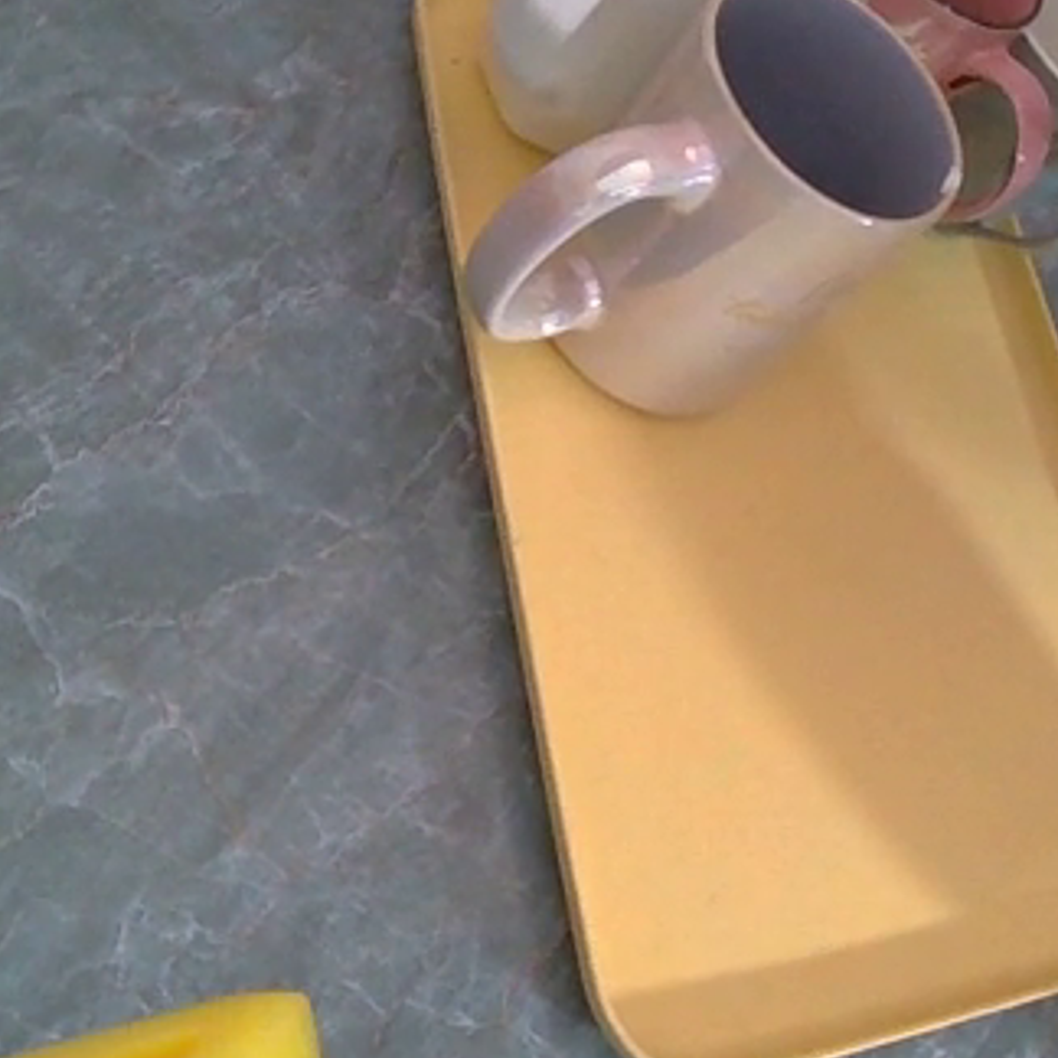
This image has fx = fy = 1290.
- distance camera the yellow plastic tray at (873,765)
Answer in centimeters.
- 42 cm
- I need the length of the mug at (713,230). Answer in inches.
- 5 in
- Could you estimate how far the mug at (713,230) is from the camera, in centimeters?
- 34 cm
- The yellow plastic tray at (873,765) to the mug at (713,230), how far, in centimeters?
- 18 cm
